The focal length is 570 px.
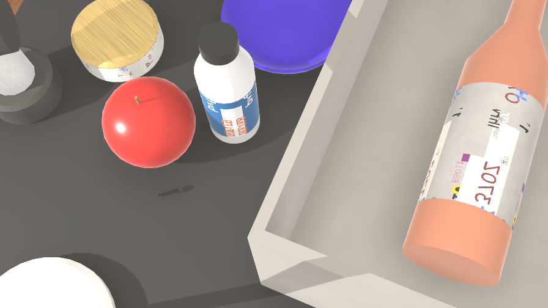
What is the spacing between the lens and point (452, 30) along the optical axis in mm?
572

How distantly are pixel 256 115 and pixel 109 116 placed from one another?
0.129m

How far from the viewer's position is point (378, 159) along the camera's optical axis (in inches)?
20.52

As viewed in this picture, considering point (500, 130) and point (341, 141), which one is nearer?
point (500, 130)

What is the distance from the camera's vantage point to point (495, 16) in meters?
0.576

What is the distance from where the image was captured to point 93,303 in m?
0.464

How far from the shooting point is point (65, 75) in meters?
0.567

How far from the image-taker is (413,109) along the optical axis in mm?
540

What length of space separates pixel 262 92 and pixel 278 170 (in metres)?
0.224

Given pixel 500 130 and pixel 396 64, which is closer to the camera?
pixel 500 130

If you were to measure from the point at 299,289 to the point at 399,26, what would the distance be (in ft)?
0.974

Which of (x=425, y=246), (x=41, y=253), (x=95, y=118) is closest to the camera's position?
(x=425, y=246)

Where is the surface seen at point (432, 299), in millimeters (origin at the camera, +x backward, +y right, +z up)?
(-311, 87, -80)

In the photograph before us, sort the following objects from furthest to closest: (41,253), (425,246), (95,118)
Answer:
(95,118) → (41,253) → (425,246)

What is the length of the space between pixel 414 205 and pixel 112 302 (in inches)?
10.75

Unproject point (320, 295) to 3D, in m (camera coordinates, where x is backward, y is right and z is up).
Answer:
(-0.409, 0.033, -0.102)

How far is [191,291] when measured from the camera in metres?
0.484

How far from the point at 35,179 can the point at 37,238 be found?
5.7 cm

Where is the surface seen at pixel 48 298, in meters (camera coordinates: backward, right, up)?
(-0.467, -0.186, -0.119)

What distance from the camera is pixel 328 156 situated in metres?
0.524

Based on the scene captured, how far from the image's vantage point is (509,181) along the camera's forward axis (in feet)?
1.429

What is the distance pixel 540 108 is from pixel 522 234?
110 millimetres
